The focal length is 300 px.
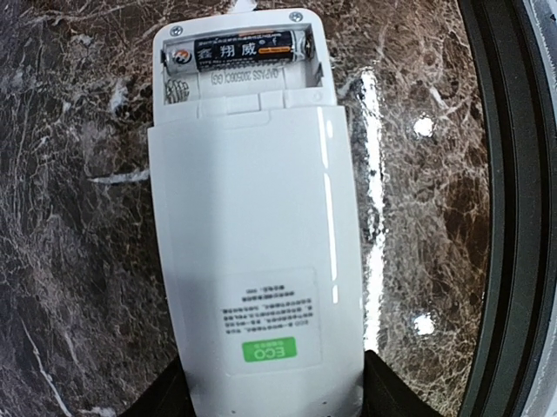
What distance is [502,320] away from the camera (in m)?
0.113

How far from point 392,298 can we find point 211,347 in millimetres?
78

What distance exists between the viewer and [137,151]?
0.115 m

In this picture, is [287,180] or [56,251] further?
[56,251]

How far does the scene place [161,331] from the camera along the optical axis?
0.383 ft

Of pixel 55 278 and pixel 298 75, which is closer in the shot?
pixel 298 75

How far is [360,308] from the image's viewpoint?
7.6cm

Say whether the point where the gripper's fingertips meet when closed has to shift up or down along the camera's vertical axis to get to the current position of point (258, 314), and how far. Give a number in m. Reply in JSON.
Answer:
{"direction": "up", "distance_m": 0.027}

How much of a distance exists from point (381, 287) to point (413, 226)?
0.029 m

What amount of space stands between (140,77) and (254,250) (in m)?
0.096

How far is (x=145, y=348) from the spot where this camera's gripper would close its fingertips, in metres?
0.065

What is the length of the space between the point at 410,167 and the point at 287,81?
6.3 cm

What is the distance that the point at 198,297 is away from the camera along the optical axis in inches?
2.90

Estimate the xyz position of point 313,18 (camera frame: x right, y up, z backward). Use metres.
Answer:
(0.013, 0.057, -0.076)

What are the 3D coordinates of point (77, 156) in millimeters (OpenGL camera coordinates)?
(-89, 24, -116)

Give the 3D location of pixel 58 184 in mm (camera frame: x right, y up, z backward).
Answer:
(-101, 12, -117)

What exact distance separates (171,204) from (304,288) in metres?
0.040

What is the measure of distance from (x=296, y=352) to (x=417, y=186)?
0.267 feet

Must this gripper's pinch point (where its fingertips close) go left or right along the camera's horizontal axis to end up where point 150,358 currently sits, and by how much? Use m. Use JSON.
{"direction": "left", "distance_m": 0.058}

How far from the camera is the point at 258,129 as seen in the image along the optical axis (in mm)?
72

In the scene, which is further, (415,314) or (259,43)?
(415,314)

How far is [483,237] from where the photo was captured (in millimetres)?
112

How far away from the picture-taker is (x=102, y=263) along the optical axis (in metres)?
0.117

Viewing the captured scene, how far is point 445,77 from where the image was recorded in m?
0.111

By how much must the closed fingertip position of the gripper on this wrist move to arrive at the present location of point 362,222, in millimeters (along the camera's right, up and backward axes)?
(33, 49, -21)
